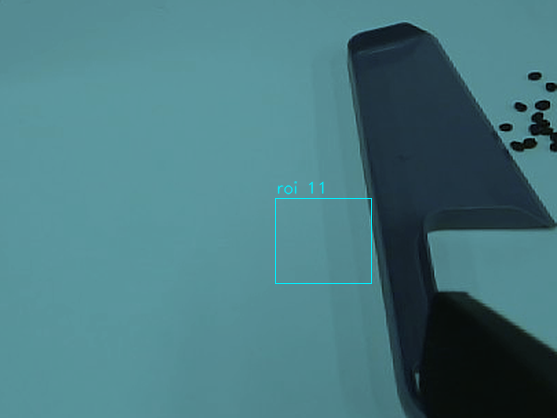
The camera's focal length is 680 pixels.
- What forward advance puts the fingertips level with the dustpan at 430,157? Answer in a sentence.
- That'd be 13.9 in.
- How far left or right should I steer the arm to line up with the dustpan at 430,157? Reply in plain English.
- 6.9 in to the right to line up with the dustpan at 430,157.
